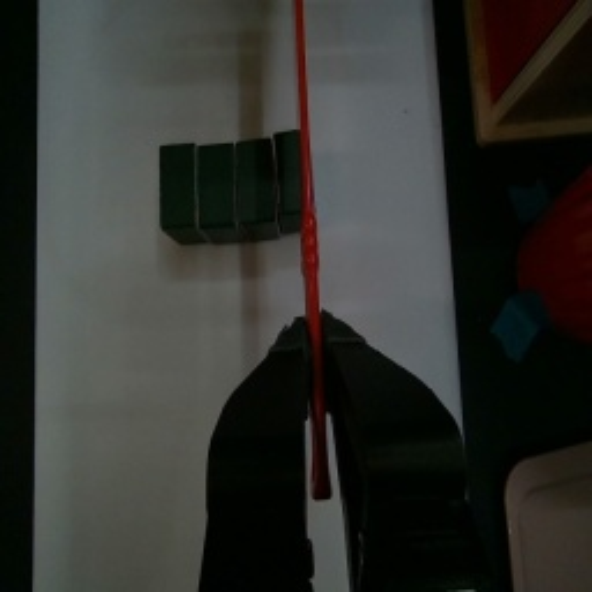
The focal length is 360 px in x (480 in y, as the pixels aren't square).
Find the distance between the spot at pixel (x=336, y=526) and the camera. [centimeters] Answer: 22.6
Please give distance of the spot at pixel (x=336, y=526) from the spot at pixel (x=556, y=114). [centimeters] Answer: 23.8
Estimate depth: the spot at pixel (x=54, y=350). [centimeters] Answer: 23.5
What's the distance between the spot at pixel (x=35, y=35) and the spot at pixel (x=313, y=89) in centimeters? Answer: 19.7
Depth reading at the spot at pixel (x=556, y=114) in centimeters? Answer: 22.4
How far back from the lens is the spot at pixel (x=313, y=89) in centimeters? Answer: 24.8
